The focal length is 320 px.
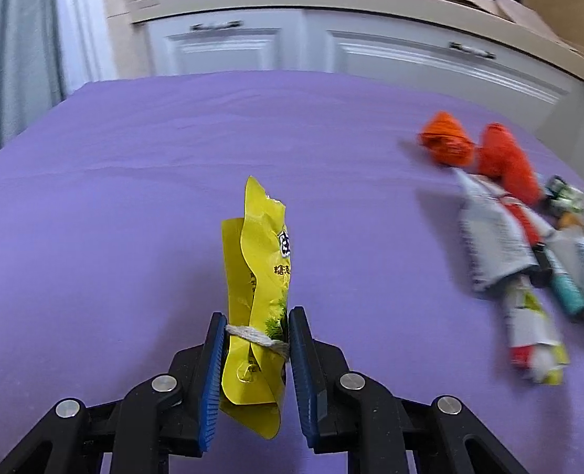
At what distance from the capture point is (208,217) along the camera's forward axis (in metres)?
0.204

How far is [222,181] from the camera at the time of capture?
23.5cm

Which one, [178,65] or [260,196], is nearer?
[260,196]

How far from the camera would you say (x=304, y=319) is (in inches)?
4.16

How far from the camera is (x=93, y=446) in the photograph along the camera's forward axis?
0.178 ft

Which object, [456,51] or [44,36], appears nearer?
[44,36]

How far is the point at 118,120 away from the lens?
33.8cm

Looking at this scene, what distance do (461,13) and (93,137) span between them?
0.739 metres

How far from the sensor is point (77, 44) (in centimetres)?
45.0

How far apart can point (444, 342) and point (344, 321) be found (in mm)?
53

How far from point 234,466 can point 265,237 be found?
90 millimetres

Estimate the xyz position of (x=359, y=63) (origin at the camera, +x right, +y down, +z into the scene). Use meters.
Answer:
(0.164, -0.396, 0.652)

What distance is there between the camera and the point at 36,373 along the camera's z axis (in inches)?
4.44

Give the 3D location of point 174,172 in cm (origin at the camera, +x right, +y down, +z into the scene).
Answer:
(-9.4, -5.3, 24.5)

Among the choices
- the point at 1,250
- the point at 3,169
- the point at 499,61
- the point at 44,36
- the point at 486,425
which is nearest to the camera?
the point at 486,425

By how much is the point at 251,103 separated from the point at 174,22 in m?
0.479

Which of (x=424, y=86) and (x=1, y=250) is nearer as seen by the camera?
(x=1, y=250)

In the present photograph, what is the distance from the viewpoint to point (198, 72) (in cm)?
69.5

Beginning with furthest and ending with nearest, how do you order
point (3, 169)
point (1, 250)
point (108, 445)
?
1. point (3, 169)
2. point (1, 250)
3. point (108, 445)

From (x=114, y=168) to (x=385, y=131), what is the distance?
10.63 inches

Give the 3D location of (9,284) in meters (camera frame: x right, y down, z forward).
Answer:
(-0.185, 0.031, 0.151)

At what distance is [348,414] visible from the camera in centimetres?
6.9

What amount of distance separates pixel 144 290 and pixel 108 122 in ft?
0.945
